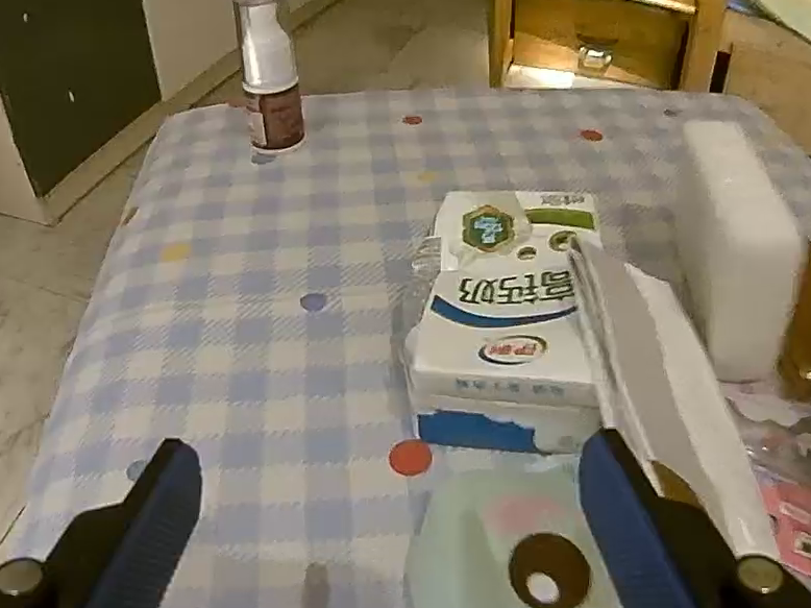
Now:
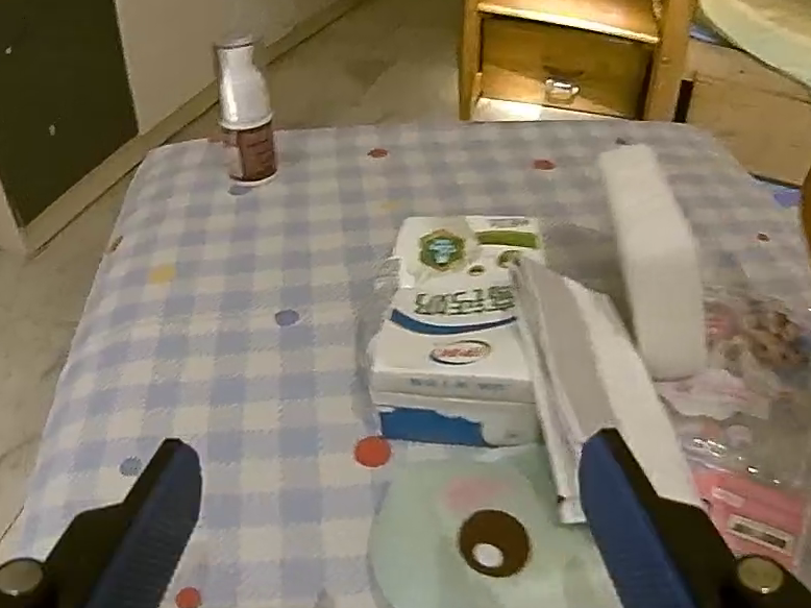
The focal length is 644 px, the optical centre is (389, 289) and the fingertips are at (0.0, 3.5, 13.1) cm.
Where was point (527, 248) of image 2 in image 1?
[584, 229]
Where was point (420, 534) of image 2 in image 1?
[465, 557]
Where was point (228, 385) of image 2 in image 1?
[248, 379]
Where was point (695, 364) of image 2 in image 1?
[766, 364]
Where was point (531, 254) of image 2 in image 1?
[588, 236]
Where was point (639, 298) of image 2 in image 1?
[721, 288]
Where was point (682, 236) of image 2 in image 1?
[783, 219]
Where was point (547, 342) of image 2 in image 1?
[610, 338]
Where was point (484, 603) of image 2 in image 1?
out of view
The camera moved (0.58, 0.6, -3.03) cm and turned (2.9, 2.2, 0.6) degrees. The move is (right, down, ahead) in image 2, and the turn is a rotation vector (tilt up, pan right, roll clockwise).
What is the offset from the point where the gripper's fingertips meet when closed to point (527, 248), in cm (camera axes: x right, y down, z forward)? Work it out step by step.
Match in image 1: (584, 229)
Lens distortion: too large to triangulate
Depth by eye ≈ 28.1 cm
Right of the camera ≈ 6.2 cm
Down from the camera ≈ -1.8 cm
Offset = (right, down, depth) - fingertips = (6.2, -1.8, 28.1) - (0.0, 3.5, 13.1) = (6.2, -5.3, 15.0) cm
Would closing now pinch that exact spot? no
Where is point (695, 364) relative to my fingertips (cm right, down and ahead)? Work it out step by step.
Match in image 1: (766, 364)
Lens distortion: too large to triangulate
Depth by eye ≈ 25.7 cm
Right of the camera ≈ 13.4 cm
Down from the camera ≈ 3.3 cm
Offset = (right, down, depth) - fingertips = (13.4, 3.3, 25.7) - (0.0, 3.5, 13.1) = (13.4, -0.2, 12.6) cm
Would closing now pinch that exact spot? no
